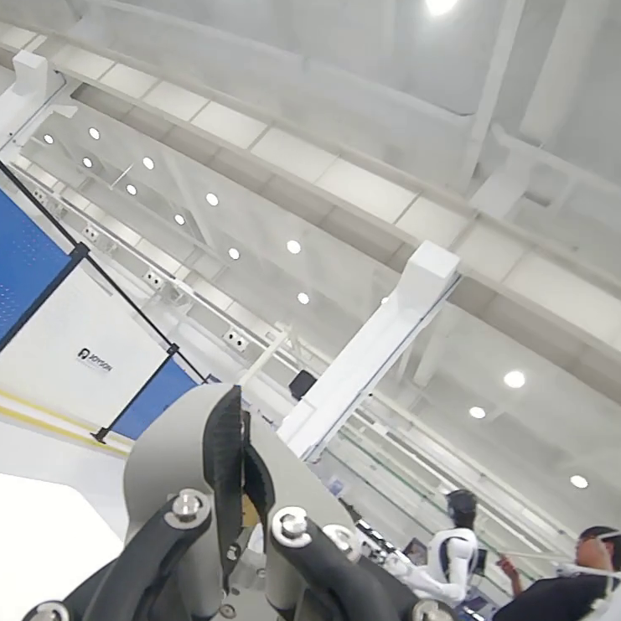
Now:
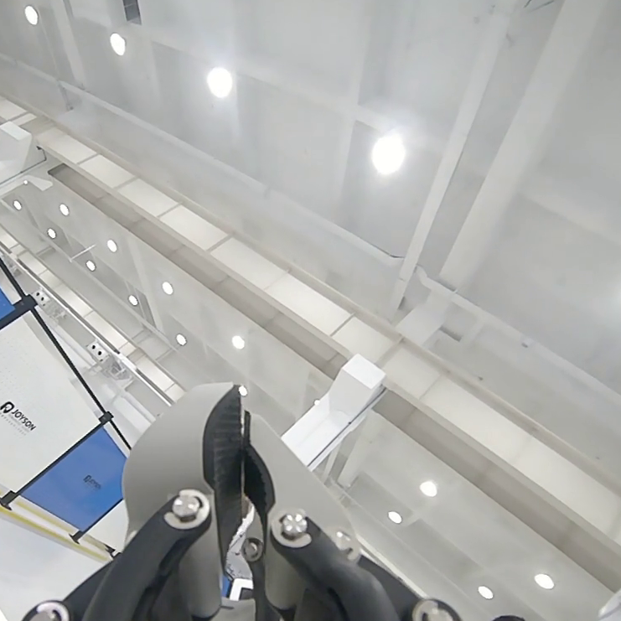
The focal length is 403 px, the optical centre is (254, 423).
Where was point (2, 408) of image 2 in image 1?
[80, 355]
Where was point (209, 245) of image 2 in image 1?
[248, 141]
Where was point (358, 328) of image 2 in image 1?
[425, 210]
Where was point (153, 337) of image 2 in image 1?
[206, 255]
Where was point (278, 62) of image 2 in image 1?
out of view
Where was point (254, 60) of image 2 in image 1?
out of view
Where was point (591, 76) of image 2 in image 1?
out of view
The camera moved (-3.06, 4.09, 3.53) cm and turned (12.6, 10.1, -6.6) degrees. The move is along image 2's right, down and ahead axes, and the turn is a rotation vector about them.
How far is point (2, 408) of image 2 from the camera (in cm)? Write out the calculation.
Same point in image 1: (80, 355)
Lens distortion: small
Corrected for the turn = (80, 355) rotated by (-12.6, -10.1, 6.6) degrees = (-3, 417)
Disparity in y = 417 − 408 = 9 px, too small to triangulate
Estimated depth ≈ 235.8 cm
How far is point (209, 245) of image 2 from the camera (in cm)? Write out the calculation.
Same point in image 1: (248, 141)
Lens distortion: too large to triangulate
Estimated depth ≈ 593.1 cm
